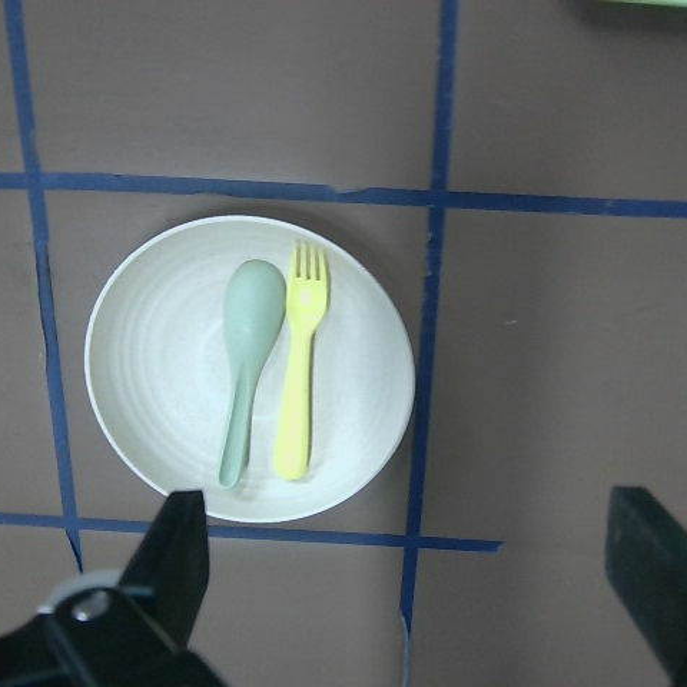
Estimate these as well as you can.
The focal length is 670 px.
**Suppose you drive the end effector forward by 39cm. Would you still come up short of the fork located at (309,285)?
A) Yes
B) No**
B) No

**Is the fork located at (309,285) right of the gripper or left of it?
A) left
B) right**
A) left

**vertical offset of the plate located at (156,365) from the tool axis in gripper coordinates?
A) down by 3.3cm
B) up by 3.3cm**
A) down by 3.3cm

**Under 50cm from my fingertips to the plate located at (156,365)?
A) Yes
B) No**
A) Yes

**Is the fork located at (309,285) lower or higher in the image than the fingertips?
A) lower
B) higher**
B) higher

